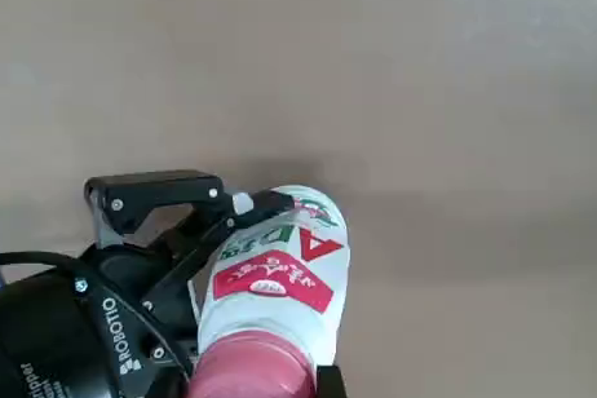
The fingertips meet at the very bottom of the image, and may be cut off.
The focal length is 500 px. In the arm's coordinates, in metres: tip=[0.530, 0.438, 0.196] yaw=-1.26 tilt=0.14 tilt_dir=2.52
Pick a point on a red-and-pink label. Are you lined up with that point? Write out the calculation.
Red-and-pink label: at (274, 273)
Spot straight below the gripper: (253, 385)
Error right in the image ≈ 0.002 m
Error up in the image ≈ 0.023 m
Image right, in the arm's axes = (cos(yaw), sin(yaw)) = (cos(-1.26), sin(-1.26)) = (0.306, -0.952)
Image up, in the arm's axes = (-sin(yaw), cos(yaw)) = (0.952, 0.306)
Move = error right × image right + error up × image up = 0.002 × (0.306, -0.952) + 0.023 × (0.952, 0.306) = (0.023, 0.005) m
New position = tip + move = (0.530, 0.438) + (0.023, 0.005) = (0.553, 0.443) m
Distance to move = √(0.023² + 0.005²) = 0.024 m
Lined up (within 0.02 m)? 0.024 ≥ 0.02, so no
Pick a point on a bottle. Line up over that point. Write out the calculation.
Bottle: at (274, 301)
Spot straight below the gripper: (253, 385)
Error right in the image ≈ 0.004 m
Error up in the image ≈ 0.019 m
Image right, in the arm's axes = (cos(yaw), sin(yaw)) = (cos(-1.26), sin(-1.26)) = (0.306, -0.952)
Image up, in the arm's axes = (-sin(yaw), cos(yaw)) = (0.952, 0.306)
Move = error right × image right + error up × image up = 0.004 × (0.306, -0.952) + 0.019 × (0.952, 0.306) = (0.019, 0.002) m
New position = tip + move = (0.530, 0.438) + (0.019, 0.002) = (0.549, 0.440) m
Distance to move = √(0.019² + 0.002²) = 0.019 m
Lined up before moving (within 0.02 m)? 0.019 < 0.02, so yes
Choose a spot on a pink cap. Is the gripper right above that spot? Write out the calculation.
Pink cap: at (251, 394)
Spot straight below the gripper: (253, 385)
Error right in the image ≈ 0.002 m
Error up in the image ≈ 0.005 m
Image right, in the arm's axes = (cos(yaw), sin(yaw)) = (cos(-1.26), sin(-1.26)) = (0.306, -0.952)
Image up, in the arm's axes = (-sin(yaw), cos(yaw)) = (0.952, 0.306)
Move = error right × image right + error up × image up = 0.002 × (0.306, -0.952) + 0.005 × (0.952, 0.306) = (0.005, 0.000) m
New position = tip + move = (0.530, 0.438) + (0.005, 0.000) = (0.535, 0.438) m
Distance to move = √(0.005² + 0.000²) = 0.005 m
Lined up (within 0.02 m)? 0.005 < 0.02, so yes
